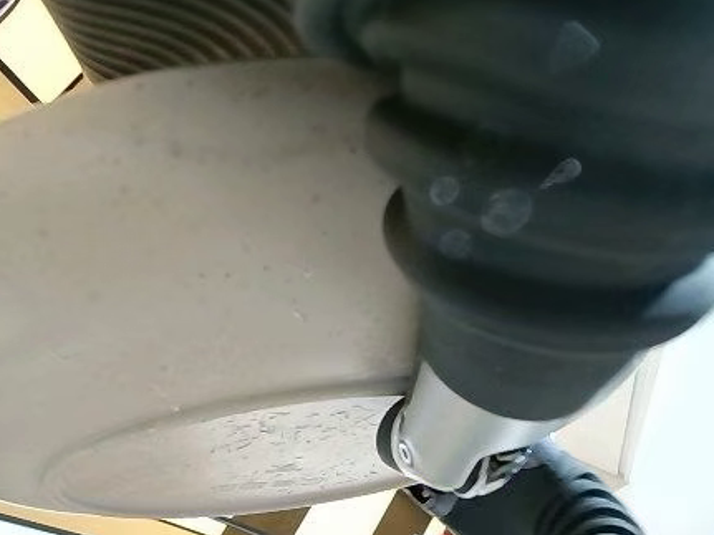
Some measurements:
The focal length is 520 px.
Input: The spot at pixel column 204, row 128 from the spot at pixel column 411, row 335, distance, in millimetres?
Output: About 51 millimetres apart.
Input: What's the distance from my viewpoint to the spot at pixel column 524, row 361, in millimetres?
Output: Roughly 85 millimetres.
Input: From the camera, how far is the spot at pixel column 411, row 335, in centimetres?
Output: The depth is 9.8 centimetres.
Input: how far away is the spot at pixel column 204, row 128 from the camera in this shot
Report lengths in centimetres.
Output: Roughly 7.5 centimetres from the viewpoint.
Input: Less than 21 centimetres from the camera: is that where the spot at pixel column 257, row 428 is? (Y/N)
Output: Y
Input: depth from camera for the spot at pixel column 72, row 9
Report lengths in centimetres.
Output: Maybe 8.0 centimetres.
